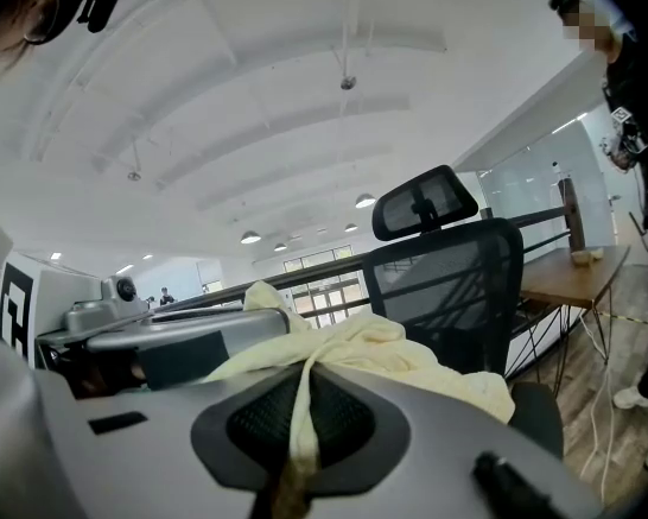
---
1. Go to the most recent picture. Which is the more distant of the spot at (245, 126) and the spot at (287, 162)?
the spot at (287, 162)
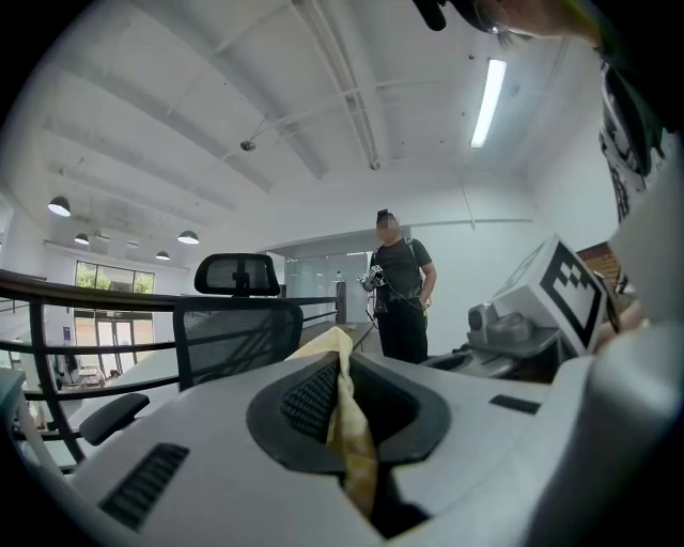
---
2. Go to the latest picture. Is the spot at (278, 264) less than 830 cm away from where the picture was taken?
yes
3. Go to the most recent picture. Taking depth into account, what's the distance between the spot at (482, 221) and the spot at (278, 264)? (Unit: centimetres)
495 cm
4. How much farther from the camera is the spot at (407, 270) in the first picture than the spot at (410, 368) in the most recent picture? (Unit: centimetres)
51 cm
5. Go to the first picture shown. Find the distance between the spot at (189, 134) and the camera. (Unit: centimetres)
221 cm
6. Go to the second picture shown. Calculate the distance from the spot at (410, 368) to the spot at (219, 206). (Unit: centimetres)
514 cm
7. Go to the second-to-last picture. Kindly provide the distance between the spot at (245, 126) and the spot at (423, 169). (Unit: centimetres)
370 cm
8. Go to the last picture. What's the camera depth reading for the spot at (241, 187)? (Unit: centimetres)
324 cm
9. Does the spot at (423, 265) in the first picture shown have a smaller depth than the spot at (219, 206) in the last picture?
yes
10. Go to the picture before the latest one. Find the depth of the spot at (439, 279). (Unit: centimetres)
49 cm
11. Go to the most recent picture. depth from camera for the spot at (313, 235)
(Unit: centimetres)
310 cm
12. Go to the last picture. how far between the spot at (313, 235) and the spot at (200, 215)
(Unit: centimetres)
367 cm
